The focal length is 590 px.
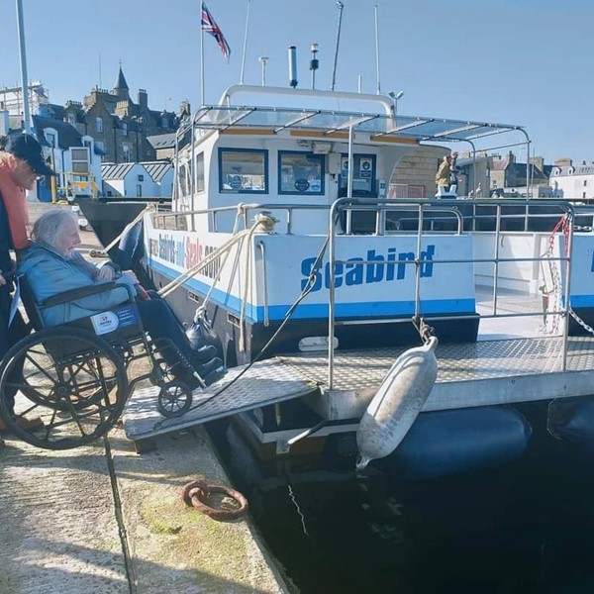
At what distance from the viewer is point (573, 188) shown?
7600 cm

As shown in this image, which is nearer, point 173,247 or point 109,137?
point 173,247

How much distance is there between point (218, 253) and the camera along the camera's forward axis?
14.7 ft

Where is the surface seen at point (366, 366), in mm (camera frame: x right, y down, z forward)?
(495, 495, 4184)

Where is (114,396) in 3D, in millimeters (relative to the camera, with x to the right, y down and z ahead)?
(-1493, 813, 4824)

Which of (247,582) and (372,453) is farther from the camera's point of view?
(372,453)

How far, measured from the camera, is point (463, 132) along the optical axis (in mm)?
6938

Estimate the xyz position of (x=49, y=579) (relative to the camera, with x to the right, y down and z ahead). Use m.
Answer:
(-1.06, 1.22, 2.54)

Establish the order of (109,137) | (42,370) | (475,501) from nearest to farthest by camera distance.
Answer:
(42,370) < (475,501) < (109,137)

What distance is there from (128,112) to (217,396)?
222 ft

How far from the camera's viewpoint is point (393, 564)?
3.81m

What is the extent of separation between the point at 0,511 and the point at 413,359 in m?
2.40

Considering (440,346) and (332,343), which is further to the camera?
(440,346)

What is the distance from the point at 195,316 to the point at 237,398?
1790 millimetres

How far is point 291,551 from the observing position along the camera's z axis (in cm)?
387

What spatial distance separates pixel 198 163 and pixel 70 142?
46.0m

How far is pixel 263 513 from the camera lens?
4285 mm

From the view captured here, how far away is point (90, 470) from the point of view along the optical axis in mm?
3512

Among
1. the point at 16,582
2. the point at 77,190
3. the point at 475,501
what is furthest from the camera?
the point at 77,190

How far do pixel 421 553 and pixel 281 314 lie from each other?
6.19 ft

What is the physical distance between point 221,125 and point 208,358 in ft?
11.8

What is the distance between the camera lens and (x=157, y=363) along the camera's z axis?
12.2 feet

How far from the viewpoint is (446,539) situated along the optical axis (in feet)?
13.5
